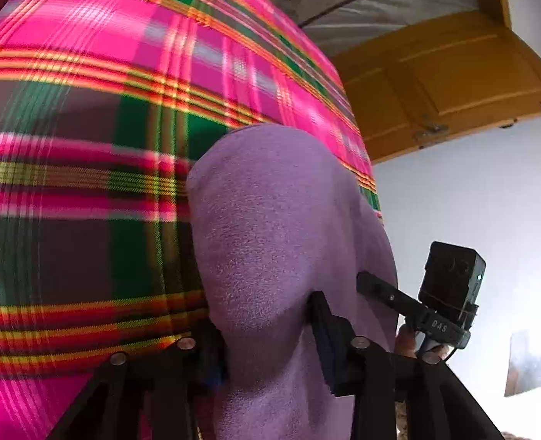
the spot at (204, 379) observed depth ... 6.4 centimeters
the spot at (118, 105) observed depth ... 10.9 centimeters
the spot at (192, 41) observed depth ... 16.6 centimeters
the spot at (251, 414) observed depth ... 8.0 centimeters
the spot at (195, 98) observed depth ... 15.8 centimeters
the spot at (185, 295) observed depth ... 11.9 centimeters
